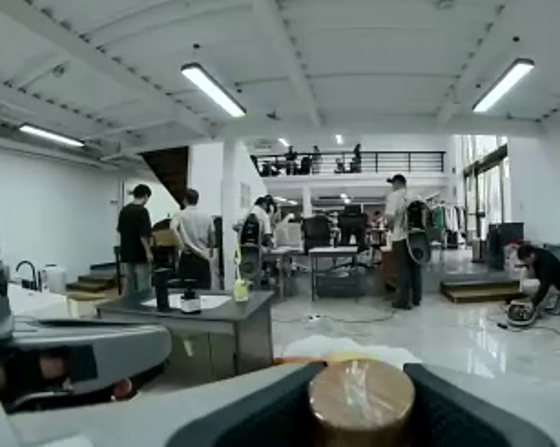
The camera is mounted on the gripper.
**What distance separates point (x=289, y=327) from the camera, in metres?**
about 2.972 m

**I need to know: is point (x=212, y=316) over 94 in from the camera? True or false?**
false

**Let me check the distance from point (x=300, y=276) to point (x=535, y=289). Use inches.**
about 137.8 in

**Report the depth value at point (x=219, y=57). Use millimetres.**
about 2686 mm

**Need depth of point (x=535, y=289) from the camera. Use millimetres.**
about 2222 mm

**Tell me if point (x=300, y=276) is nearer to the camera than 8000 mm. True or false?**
true

